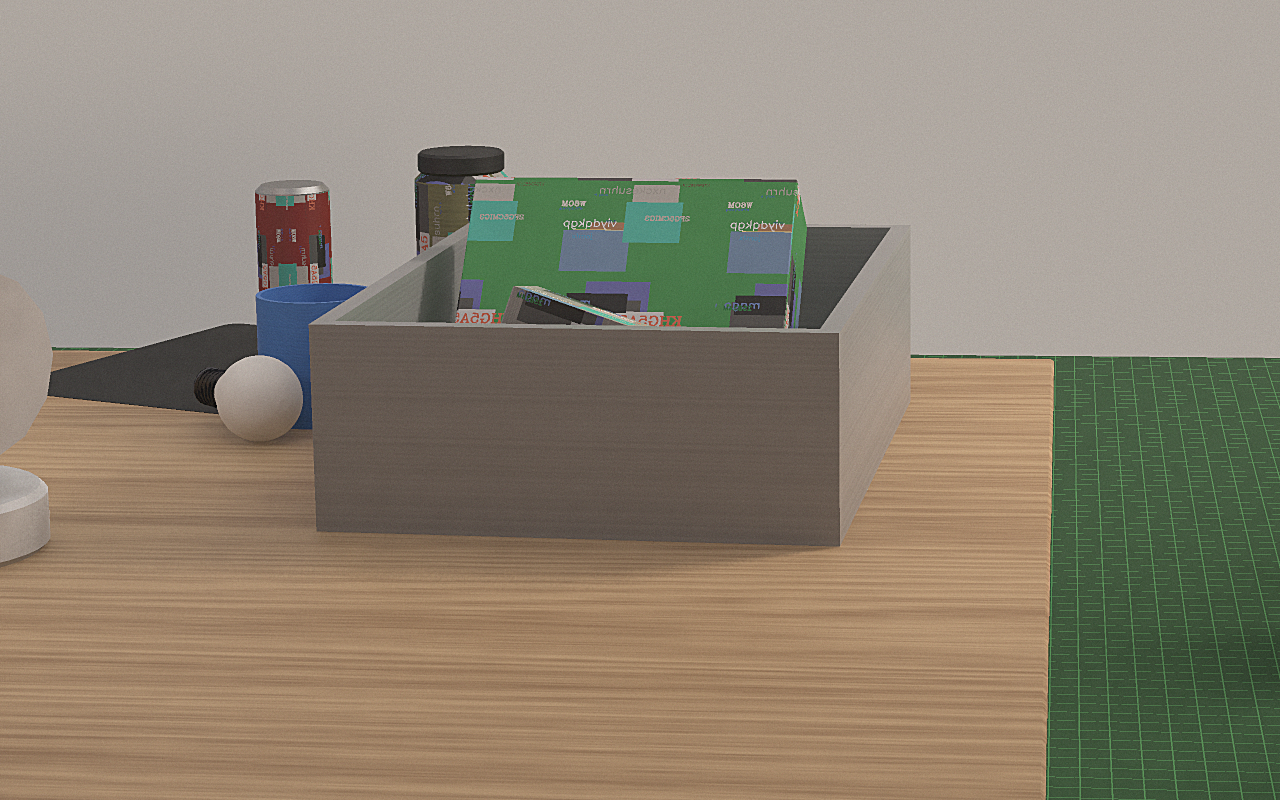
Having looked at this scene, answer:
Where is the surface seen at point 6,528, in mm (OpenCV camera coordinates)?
(-347, 70, 1730)

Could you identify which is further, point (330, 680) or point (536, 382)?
point (536, 382)

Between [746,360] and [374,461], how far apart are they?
8.74 inches

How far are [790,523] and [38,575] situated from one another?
412 mm

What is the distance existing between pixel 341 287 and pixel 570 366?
0.413m

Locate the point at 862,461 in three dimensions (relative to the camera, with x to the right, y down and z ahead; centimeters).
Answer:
(13.0, 3.6, 185.2)

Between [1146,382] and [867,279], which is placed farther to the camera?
[1146,382]

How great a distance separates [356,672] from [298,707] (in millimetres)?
60

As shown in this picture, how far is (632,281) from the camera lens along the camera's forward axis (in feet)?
6.412

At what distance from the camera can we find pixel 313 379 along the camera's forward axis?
5.853 feet

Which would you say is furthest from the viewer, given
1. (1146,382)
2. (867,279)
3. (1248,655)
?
(1146,382)

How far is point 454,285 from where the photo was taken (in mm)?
2065

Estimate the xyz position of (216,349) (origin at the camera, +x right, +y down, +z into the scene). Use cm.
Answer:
(-31.6, -3.8, 236.2)

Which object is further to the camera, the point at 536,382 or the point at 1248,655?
the point at 1248,655

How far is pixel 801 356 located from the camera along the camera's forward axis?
173.1 centimetres

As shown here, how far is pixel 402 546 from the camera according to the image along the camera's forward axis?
176.6 cm

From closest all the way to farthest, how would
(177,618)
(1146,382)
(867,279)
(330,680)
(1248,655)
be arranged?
(330,680), (177,618), (867,279), (1248,655), (1146,382)

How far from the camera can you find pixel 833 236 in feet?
6.917

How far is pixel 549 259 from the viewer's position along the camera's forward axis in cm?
197.1

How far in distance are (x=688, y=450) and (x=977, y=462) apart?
268 mm

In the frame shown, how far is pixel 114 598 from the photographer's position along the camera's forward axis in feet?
5.469

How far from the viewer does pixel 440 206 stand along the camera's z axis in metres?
2.262

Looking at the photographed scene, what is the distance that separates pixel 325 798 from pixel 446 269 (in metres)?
0.746
